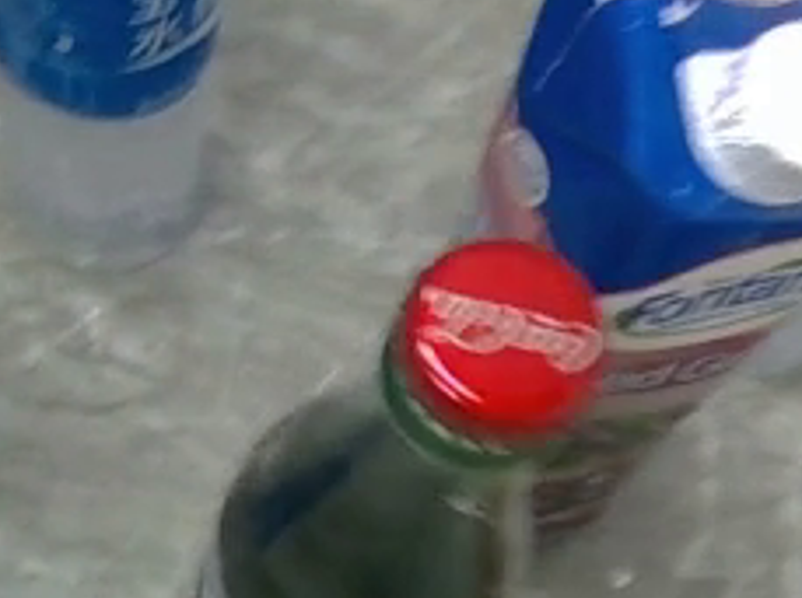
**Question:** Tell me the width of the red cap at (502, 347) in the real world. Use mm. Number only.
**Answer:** 26

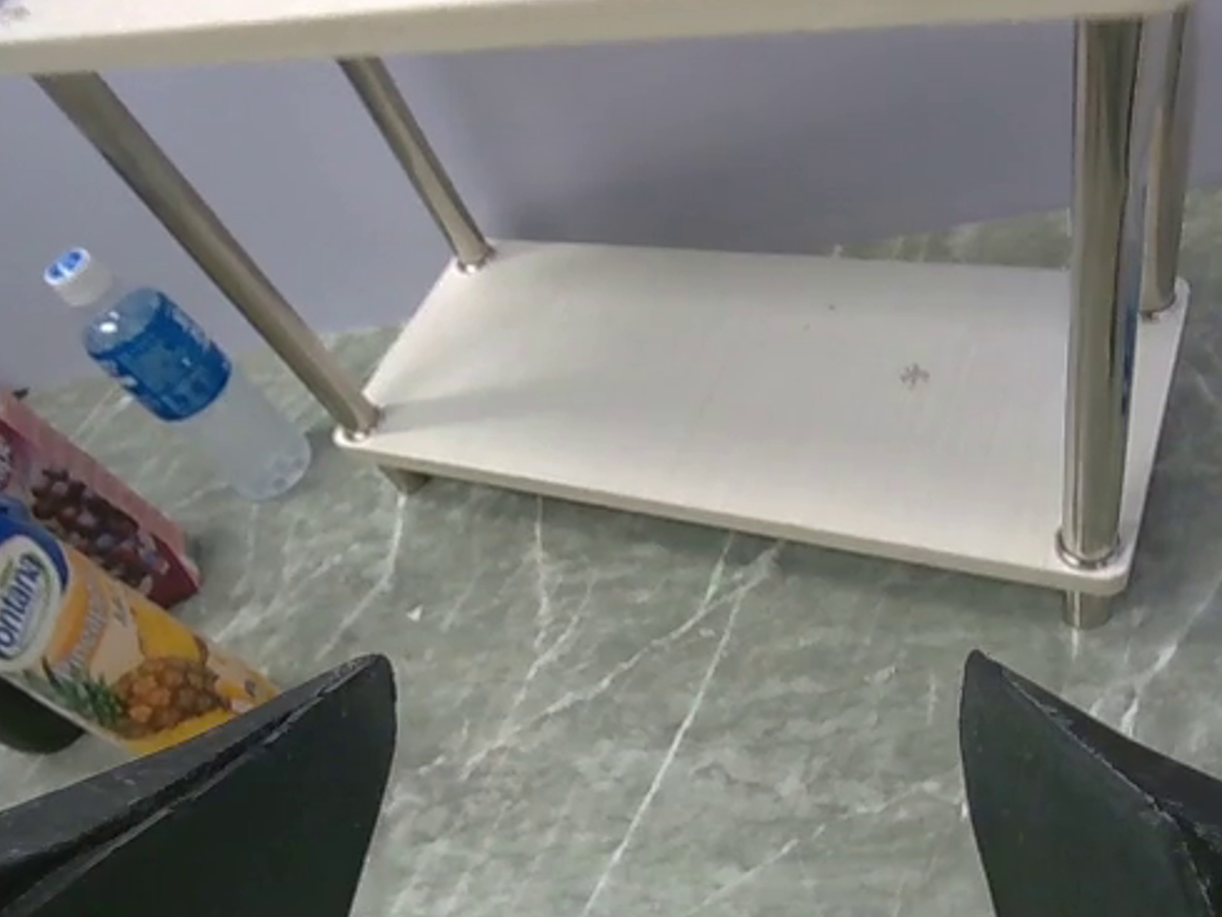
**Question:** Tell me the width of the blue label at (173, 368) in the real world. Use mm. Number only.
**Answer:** 62

